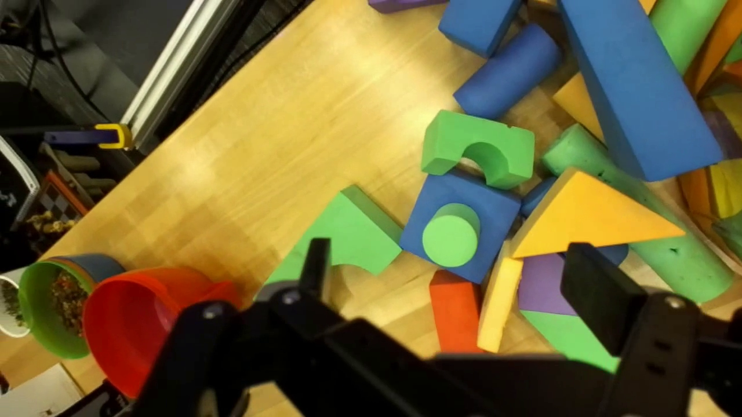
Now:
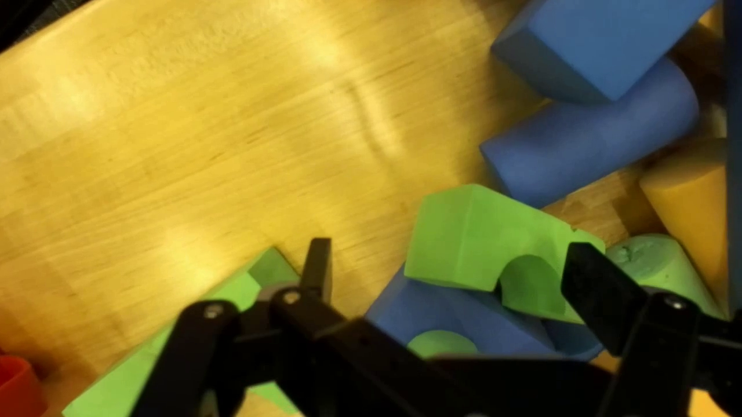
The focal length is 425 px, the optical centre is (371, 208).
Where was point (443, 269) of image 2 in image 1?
[432, 155]
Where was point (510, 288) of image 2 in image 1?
[487, 172]
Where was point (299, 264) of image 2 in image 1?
[370, 192]
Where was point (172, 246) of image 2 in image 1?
[297, 196]
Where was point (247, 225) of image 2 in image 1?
[337, 175]
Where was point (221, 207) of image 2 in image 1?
[321, 167]
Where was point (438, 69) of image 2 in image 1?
[426, 60]
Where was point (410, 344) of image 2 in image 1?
[434, 214]
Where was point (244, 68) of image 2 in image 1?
[322, 84]
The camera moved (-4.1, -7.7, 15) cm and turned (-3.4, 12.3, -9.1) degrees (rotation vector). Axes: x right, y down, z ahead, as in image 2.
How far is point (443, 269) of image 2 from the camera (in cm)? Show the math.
Same point in image 1: (432, 155)
Lens distortion: small
Without the rotation = (432, 155) rotated by (3.4, -12.3, 9.1) degrees = (350, 133)
Parallax in y = 133 - 269 = -136 px
Pixels from centre = 133 - 208 = -75 px
Depth = (focal length · move down - pixels from centre · move ahead) / parallax = (425 · (-7.7) - (-75) · 15) / (-136) = (-3272.5 - (-1125)) / (-136) = -2147.5 / (-136) = 15.8 cm
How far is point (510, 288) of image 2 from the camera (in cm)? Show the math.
Same point in image 1: (487, 172)
Lens distortion: small
Without the rotation = (487, 172) rotated by (3.4, -12.3, 9.1) degrees = (400, 159)
Parallax in y = 159 - 288 = -129 px
Pixels from centre = 159 - 208 = -49 px
Depth = (focal length · move down - pixels from centre · move ahead) / parallax = (425 · (-7.7) - (-49) · 15) / (-129) = (-3272.5 - (-735)) / (-129) = -2537.5 / (-129) = 19.7 cm
